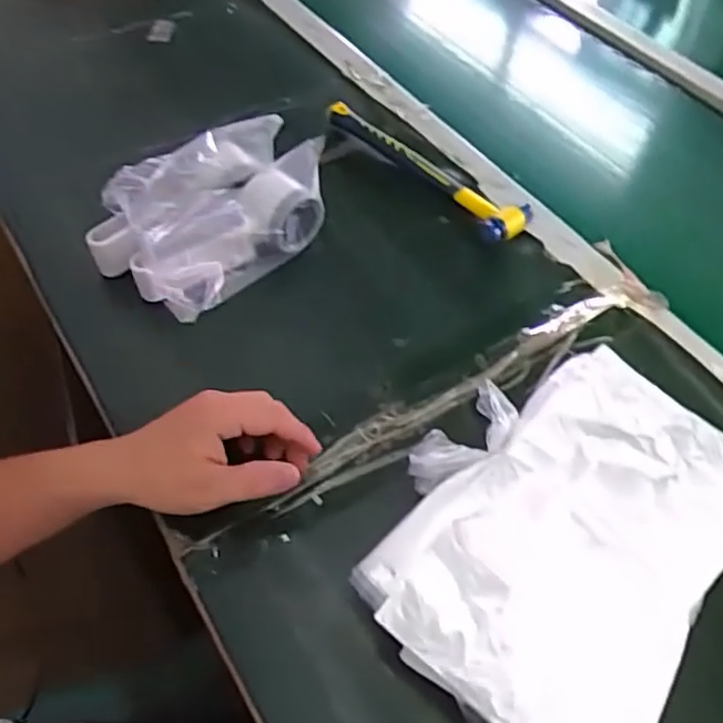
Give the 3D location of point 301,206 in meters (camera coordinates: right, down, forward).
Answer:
(-0.052, -0.132, 0.590)

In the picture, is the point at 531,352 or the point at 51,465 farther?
the point at 531,352

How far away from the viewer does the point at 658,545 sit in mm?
410

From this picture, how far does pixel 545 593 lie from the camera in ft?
1.275

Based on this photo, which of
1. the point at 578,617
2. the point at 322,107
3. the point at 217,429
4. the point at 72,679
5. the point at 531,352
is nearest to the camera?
the point at 578,617

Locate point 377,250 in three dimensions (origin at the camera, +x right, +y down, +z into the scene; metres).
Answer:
(0.015, -0.103, 0.638)

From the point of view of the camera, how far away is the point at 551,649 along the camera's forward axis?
0.378 metres

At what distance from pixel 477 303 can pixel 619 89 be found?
92.97 inches

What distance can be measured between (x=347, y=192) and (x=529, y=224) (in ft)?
0.585

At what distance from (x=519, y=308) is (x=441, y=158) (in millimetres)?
203

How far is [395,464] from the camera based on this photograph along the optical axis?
0.497 metres

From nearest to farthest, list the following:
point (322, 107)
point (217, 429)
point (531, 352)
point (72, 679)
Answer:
1. point (217, 429)
2. point (531, 352)
3. point (322, 107)
4. point (72, 679)

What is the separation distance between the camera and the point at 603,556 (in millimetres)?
402

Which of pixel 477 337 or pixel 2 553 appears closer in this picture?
pixel 2 553

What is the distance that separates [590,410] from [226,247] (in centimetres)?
31.8

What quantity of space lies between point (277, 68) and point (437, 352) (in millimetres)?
455

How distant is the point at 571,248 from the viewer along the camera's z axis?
0.639 m

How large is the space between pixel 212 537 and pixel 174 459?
0.064 metres

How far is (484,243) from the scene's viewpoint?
623 mm

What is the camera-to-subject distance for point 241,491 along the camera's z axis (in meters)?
0.432

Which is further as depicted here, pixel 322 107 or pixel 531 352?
pixel 322 107

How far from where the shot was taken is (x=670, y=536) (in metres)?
0.413

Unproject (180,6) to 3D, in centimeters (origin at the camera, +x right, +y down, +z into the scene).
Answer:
(-23.3, -45.7, 89.0)
